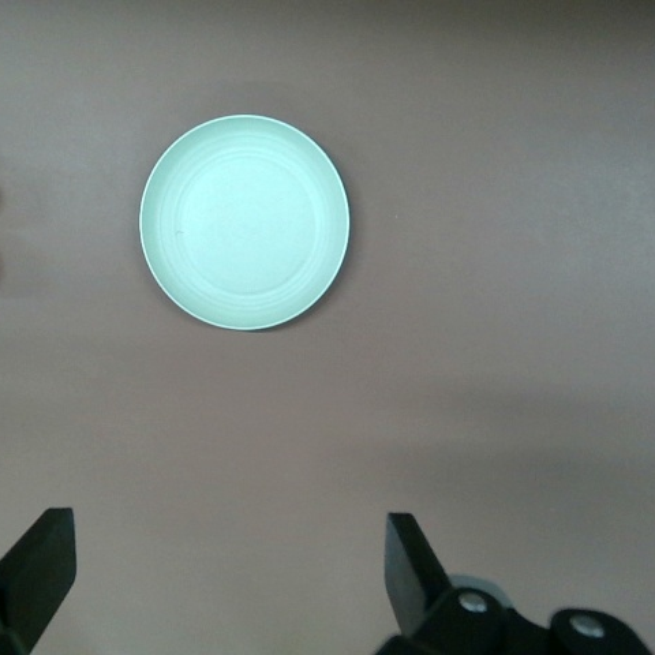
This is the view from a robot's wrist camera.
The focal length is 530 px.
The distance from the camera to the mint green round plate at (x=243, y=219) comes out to 586 mm.
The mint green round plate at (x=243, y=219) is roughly 228 mm across.
